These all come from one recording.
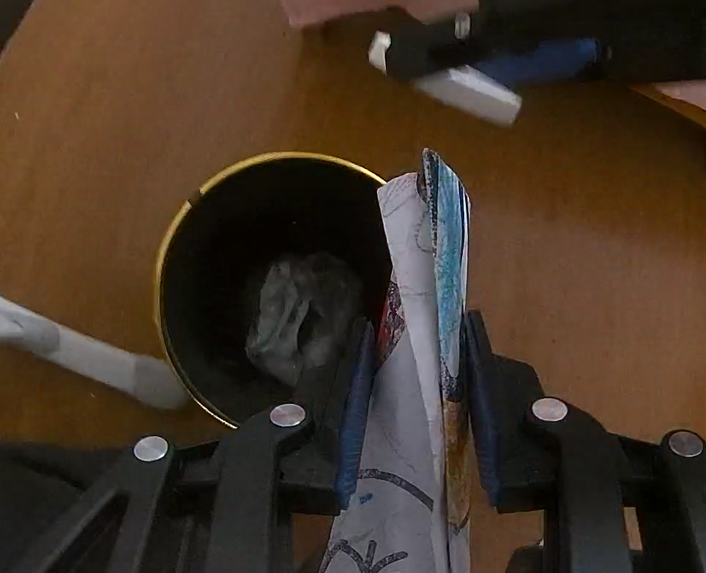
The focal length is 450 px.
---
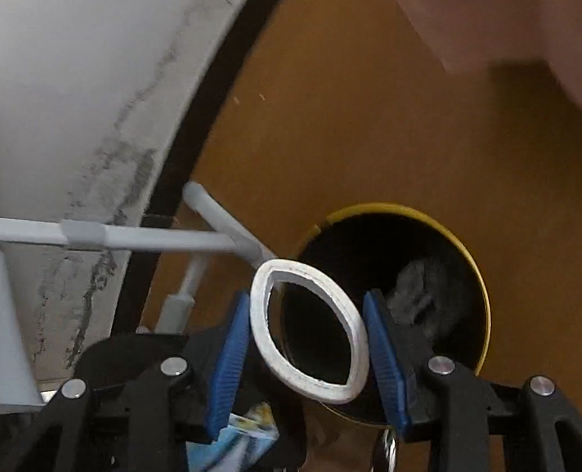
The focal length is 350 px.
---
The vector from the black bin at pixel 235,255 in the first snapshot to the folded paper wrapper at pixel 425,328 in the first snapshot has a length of 16 inches.
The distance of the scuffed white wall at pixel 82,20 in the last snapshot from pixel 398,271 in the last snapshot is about 30 inches.
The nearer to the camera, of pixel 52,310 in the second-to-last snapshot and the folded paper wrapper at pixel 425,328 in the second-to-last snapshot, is the folded paper wrapper at pixel 425,328 in the second-to-last snapshot.
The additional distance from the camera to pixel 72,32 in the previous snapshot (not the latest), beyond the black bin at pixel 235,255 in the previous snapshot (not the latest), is 4 inches.
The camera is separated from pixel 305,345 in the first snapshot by 20 inches.
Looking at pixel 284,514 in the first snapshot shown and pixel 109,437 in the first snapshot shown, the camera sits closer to pixel 284,514 in the first snapshot shown.
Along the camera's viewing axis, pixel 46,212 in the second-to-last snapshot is 22 inches out.
